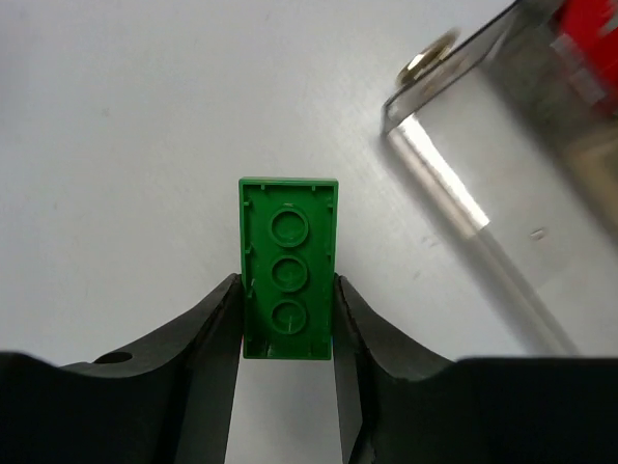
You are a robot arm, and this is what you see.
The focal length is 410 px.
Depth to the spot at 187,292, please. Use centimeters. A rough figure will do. I'd say 29 centimeters.
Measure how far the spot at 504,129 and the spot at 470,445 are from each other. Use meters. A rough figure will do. 0.26 meters
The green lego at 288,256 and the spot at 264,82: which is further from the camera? It would be the spot at 264,82.
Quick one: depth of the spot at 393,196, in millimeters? It's about 265 millimeters away.
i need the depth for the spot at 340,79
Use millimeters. Roughly 269 millimeters.
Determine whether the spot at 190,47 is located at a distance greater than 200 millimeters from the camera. yes
